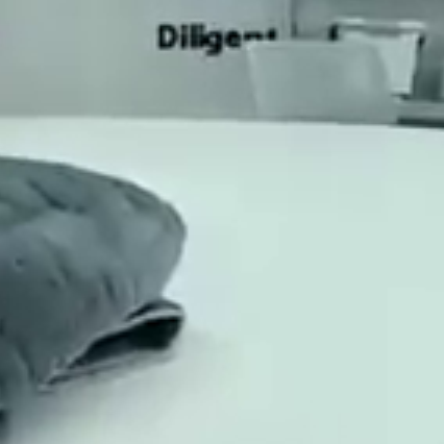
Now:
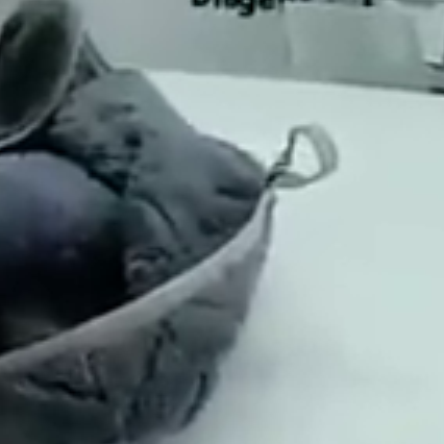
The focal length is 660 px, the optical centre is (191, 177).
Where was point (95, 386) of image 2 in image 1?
moved
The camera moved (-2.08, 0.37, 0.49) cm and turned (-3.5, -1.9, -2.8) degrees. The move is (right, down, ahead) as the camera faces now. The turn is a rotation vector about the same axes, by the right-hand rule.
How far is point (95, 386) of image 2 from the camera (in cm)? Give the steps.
Same point in image 1: it moved, so can't triangulate
Depth ≈ 16.5 cm
